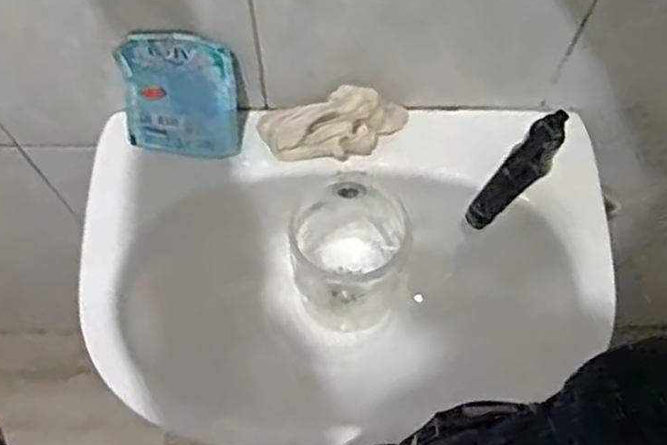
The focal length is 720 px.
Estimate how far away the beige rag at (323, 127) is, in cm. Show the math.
Endpoints: (270, 152), (403, 107)
True size ≈ 11.9 cm
Size in pixels = √((403 − 270)² + (152 − 107)²) = 140 px
Depth = focal length × true size / size in pixels = 720 × 11.9 / 140 = 61.2 cm
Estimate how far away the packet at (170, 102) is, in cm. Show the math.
Endpoints: (124, 95), (242, 95)
True size ≈ 9.6 cm
Size in pixels = 242 − 124 = 118 px
Depth = focal length × true size / size in pixels = 720 × 9.6 / 118 = 58.6 cm
